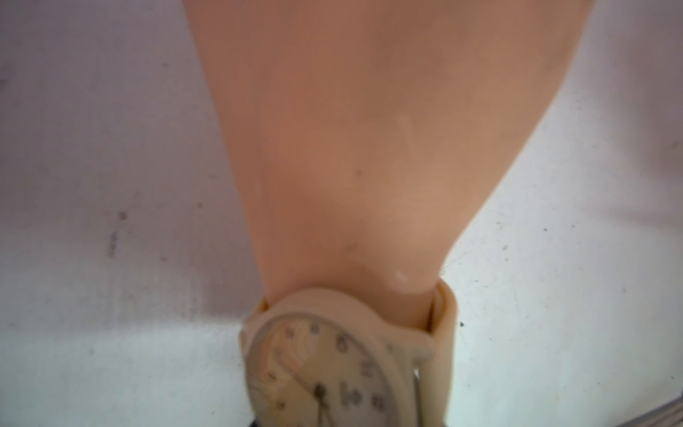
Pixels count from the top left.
Point (239,173) and point (506,414): distance, in m? Round it. Answer in a sentence.
Answer: It comes to 0.29 m.
I wonder if point (163,61) is further away from the camera than point (506,414).
Answer: no
How far from the camera would you say point (603,370) is, in m? Round it. Tell me briefly.
Answer: Estimated at 0.27 m.
Measure the straight-line distance from point (86,363) to point (603,370). Measure in m. Round it. Tell me briefly.
Answer: 0.44 m or so.
How far are point (550,406) and point (163,61) from each other, in m? Round it. Answer in a sentence.
Answer: I'd say 0.39 m.
